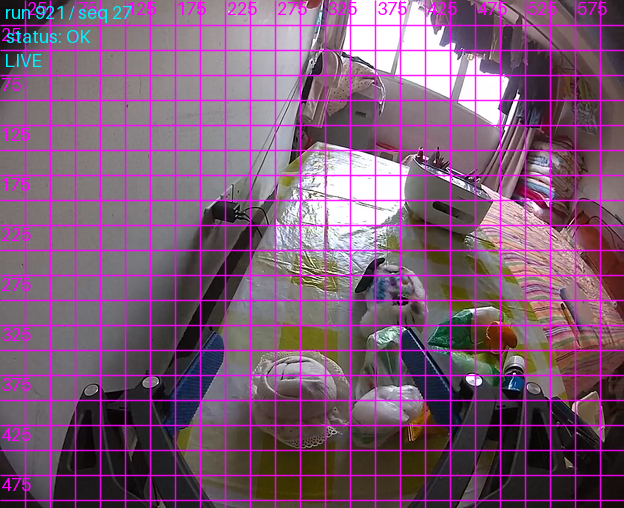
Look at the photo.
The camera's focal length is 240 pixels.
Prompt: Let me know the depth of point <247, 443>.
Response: 13.9 centimetres

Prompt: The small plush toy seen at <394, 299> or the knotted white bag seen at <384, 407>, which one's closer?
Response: the knotted white bag

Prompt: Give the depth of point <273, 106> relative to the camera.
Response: 82.4 centimetres

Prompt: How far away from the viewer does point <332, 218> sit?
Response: 41.5 centimetres

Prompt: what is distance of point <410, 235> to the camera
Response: 43.2 centimetres

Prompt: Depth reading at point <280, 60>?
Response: 68.4 centimetres

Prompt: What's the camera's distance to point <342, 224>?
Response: 40.6 centimetres

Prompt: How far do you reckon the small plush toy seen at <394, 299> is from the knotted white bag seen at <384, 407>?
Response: 11.5 centimetres

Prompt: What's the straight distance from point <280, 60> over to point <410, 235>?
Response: 85.3 centimetres

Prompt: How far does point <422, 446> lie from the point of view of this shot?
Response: 15.2 centimetres

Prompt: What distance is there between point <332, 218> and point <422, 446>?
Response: 36.4 centimetres

